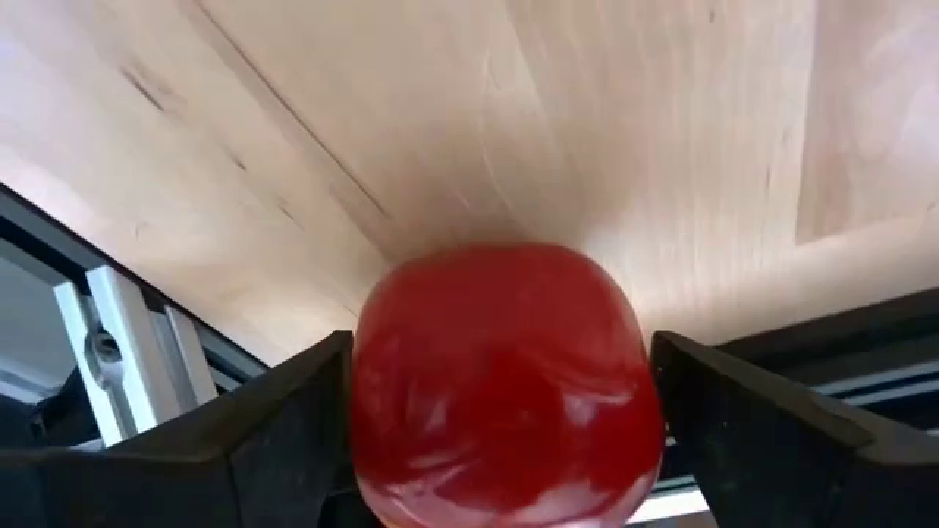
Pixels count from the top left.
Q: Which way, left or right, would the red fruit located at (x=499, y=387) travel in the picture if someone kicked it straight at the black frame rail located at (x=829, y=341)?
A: Right.
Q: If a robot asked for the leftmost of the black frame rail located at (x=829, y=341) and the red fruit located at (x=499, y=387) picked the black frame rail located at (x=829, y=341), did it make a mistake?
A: Yes.
